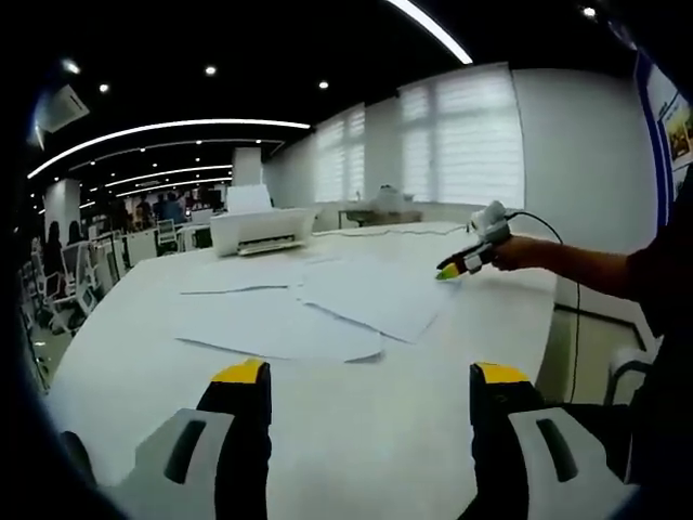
What's the distance from my viewpoint to the white table at (454, 434)? Around 12.9 cm
distance camera the spot at pixel (335, 418) Around 15.3 cm
closest to cam between the papers at (325, 302) and the spot at pixel (480, 137)? The papers at (325, 302)
What distance separates the spot at pixel (378, 285) from the camera? Around 45.7 cm
For this image, determine the depth of the spot at pixel (467, 205). Around 235.4 cm
how much behind the spot at pixel (399, 311) is the spot at pixel (193, 176) Around 456.3 cm
What's the depth to the spot at pixel (487, 102)? Around 184.7 cm
Q: distance between the papers at (325, 302) and the spot at pixel (378, 285)? Around 12.6 cm
